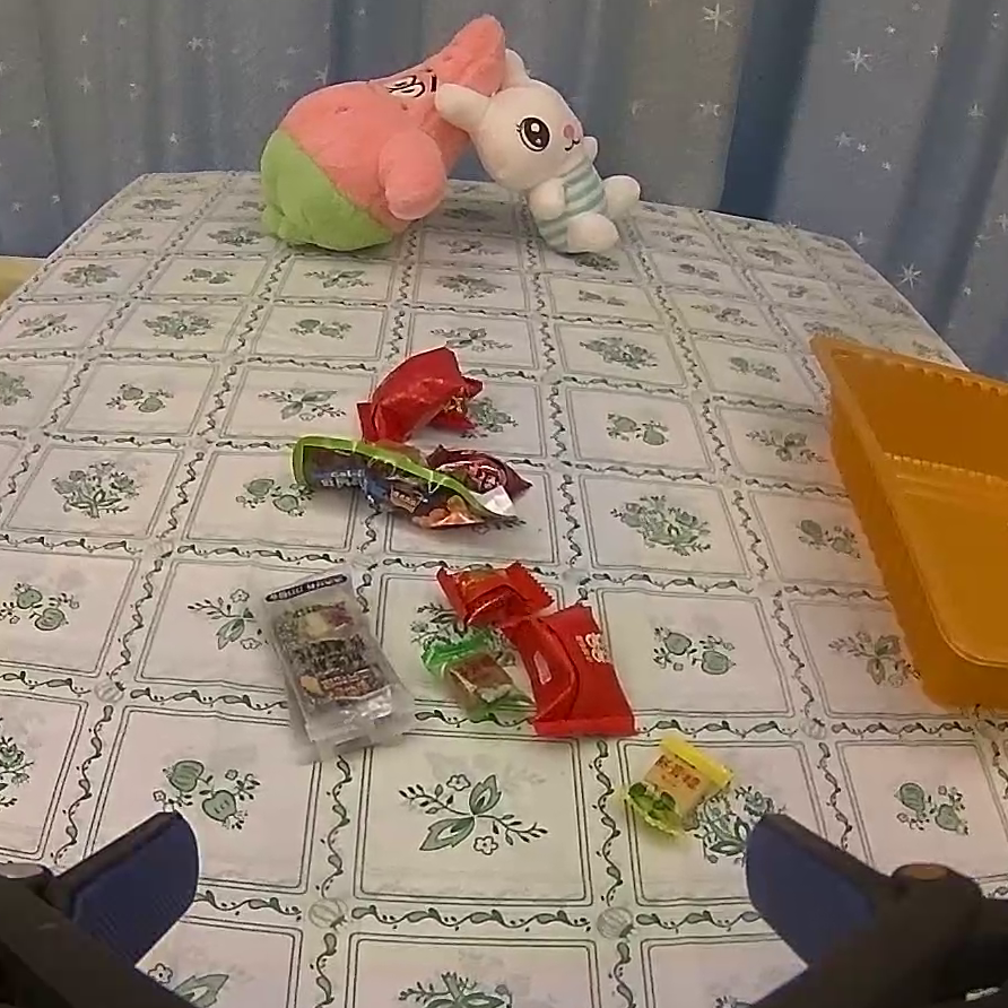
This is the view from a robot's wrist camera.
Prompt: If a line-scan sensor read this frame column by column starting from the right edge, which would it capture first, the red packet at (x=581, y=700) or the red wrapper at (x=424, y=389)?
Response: the red packet

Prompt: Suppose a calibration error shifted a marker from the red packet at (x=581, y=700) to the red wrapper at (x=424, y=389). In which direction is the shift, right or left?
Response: left

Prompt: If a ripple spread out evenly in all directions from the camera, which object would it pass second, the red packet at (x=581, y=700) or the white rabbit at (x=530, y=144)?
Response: the white rabbit

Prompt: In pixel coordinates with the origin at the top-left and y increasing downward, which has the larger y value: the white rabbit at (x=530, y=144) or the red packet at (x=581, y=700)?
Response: the red packet

